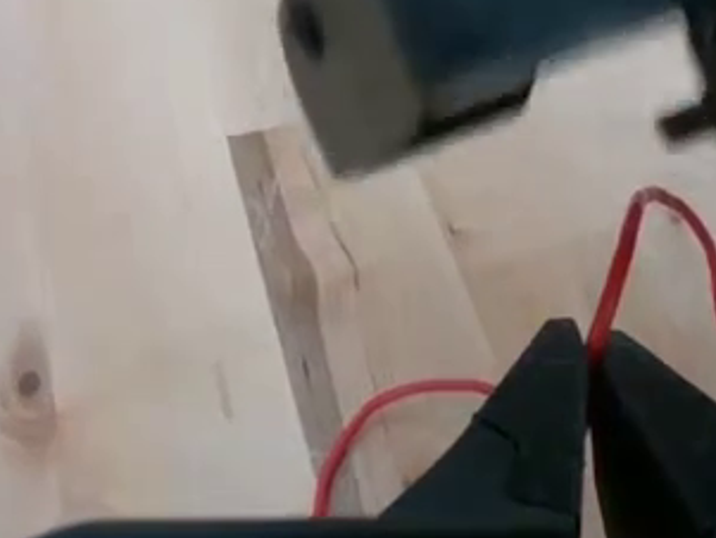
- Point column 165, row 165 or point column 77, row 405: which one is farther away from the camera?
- Point column 165, row 165
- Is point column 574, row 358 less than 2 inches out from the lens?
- No
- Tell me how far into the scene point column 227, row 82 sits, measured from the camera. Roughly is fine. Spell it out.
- Nine inches
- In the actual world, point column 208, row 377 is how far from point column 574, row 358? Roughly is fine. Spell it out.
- Four inches
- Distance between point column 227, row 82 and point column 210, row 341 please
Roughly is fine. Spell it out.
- Three inches
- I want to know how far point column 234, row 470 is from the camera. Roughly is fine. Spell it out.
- Seven inches
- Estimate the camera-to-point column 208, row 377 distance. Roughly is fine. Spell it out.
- Seven inches
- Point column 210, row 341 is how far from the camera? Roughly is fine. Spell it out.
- Seven inches
